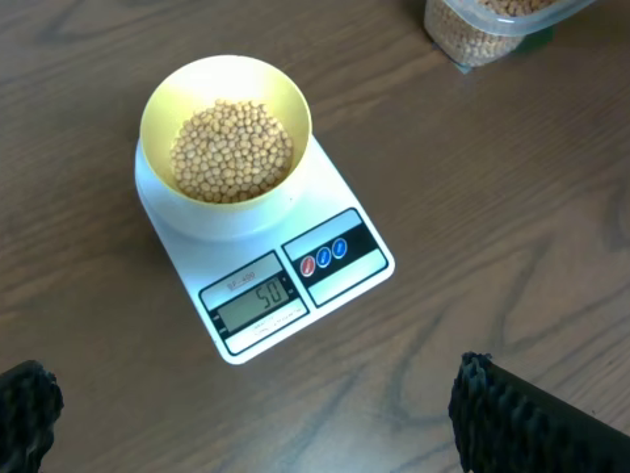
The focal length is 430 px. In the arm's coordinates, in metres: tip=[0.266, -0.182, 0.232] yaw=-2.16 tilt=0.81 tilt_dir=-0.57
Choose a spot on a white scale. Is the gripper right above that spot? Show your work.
White scale: pixel (269, 280)
Going straight down, the gripper lands at: (260, 391)
Offset right in the picture ≈ 0.006 m
Offset up in the picture ≈ 0.080 m
Picture right, in the arm's axes = (cos(yaw), sin(yaw)) = (cos(-2.16), sin(-2.16)) = (-0.556, -0.831)
Picture up, in the arm's axes = (-sin(yaw), cos(yaw)) = (0.831, -0.556)
Move = offset right × picture right + offset up × picture up = 0.006 × (-0.556, -0.831) + 0.080 × (0.831, -0.556) = (0.063, -0.049) m
Goal = tip + move = (0.266, -0.182) + (0.063, -0.049) = (0.329, -0.231) m
Distance to move = √(0.063² + (-0.049)²) = 0.080 m
Lined up (within 0.02 m)? 0.080 ≥ 0.02, so no
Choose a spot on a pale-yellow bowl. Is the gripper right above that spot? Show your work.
Pale-yellow bowl: pixel (234, 78)
Going straight down, the gripper lands at: (260, 391)
Offset right in the picture ≈ -0.022 m
Offset up in the picture ≈ 0.225 m
Picture right, in the arm's axes = (cos(yaw), sin(yaw)) = (cos(-2.16), sin(-2.16)) = (-0.556, -0.831)
Picture up, in the arm's axes = (-sin(yaw), cos(yaw)) = (0.831, -0.556)
Move = offset right × picture right + offset up × picture up = -0.022 × (-0.556, -0.831) + 0.225 × (0.831, -0.556) = (0.199, -0.107) m
Goal = tip + move = (0.266, -0.182) + (0.199, -0.107) = (0.465, -0.289) m
Distance to move = √(0.199² + (-0.107)²) = 0.226 m
Lined up (within 0.02 m)? 0.226 ≥ 0.02, so no
